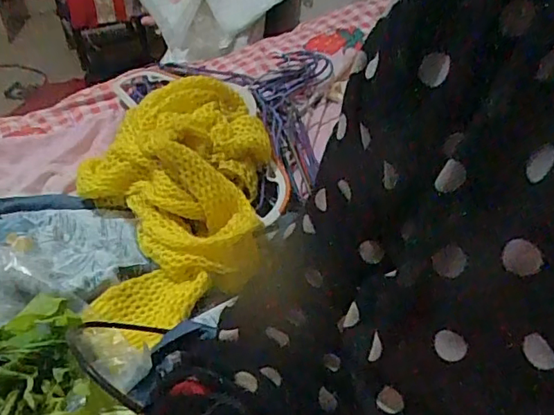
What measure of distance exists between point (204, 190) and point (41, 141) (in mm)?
347

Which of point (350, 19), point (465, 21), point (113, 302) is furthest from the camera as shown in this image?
point (350, 19)

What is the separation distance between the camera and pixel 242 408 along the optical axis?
25.9 cm

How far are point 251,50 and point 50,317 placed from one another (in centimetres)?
65.9

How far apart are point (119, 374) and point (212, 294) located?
0.130m

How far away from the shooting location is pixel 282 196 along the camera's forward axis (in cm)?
63.4

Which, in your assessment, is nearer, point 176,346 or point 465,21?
point 465,21

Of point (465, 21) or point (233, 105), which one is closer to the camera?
point (465, 21)

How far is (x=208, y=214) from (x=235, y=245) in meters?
0.090

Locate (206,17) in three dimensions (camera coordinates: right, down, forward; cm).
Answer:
(-23.9, -64.0, 178.2)

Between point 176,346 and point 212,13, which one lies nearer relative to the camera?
point 176,346

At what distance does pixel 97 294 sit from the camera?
496mm

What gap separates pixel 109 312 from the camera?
0.490 m

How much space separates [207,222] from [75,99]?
0.425 metres

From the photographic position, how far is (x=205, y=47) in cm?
177.1

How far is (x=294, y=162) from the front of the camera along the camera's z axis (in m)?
0.710

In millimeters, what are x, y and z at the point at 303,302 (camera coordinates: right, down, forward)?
(15, 53, 299)

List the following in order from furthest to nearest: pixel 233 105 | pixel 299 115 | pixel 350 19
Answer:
1. pixel 350 19
2. pixel 299 115
3. pixel 233 105

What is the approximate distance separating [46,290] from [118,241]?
0.107m

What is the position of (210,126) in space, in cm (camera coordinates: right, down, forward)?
(-8.0, -9.8, 63.8)

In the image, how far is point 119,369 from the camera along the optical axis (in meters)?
0.416

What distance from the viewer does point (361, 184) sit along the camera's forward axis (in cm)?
24.9

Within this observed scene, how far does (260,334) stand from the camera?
295 millimetres
